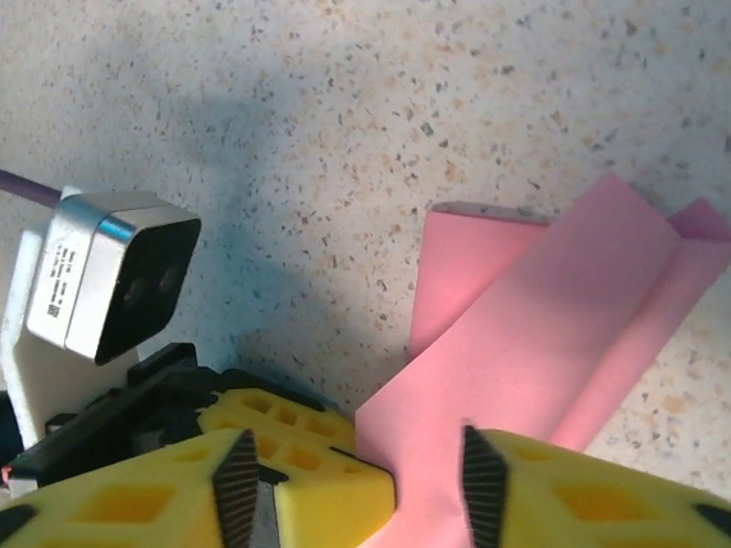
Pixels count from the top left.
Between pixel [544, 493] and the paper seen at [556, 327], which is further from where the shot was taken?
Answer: The paper seen at [556, 327] is farther.
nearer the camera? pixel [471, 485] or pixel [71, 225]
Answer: It's pixel [471, 485].
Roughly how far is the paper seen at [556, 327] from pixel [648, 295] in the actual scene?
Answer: Straight line: 0.022 m.
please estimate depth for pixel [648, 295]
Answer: Somewhere near 0.121 m.
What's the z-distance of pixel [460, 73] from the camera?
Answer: That's 0.147 m.
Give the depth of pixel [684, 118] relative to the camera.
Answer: Depth: 0.115 m.
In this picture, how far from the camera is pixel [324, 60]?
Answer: About 0.177 m from the camera.
